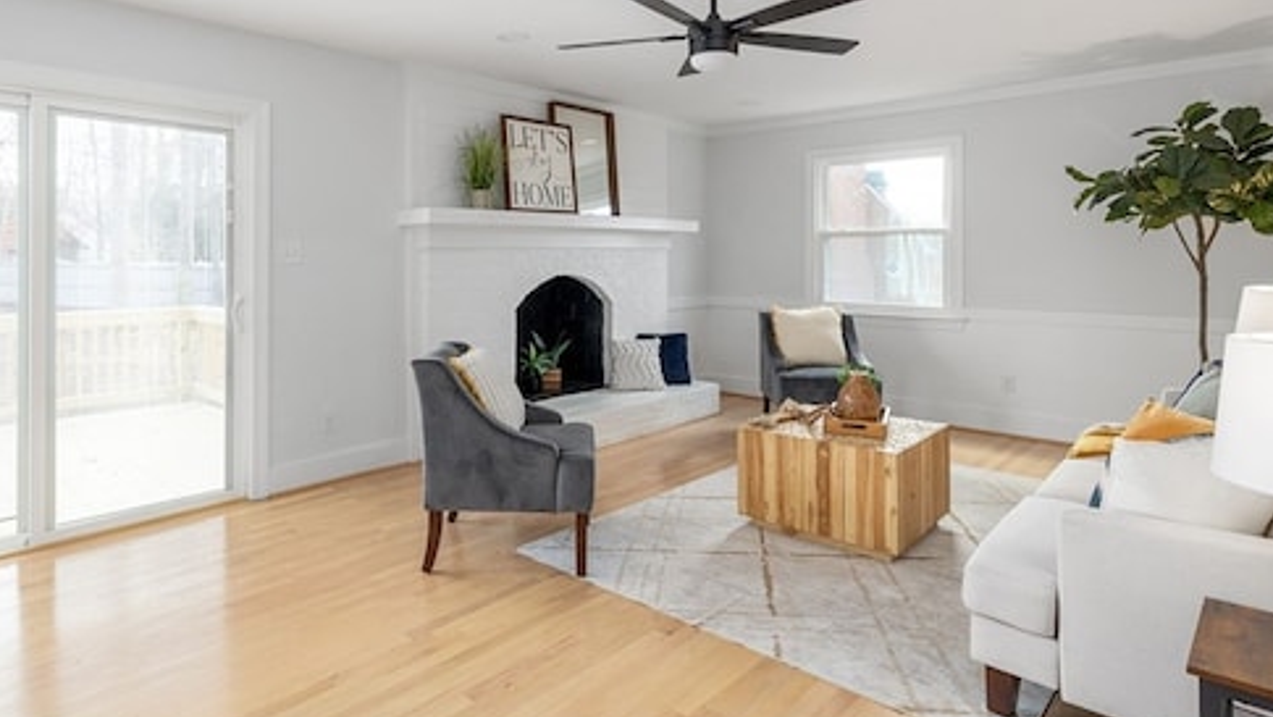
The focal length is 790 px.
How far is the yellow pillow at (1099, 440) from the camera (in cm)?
331.2
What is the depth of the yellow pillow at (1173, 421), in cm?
204.9
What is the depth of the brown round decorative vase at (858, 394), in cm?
357.2
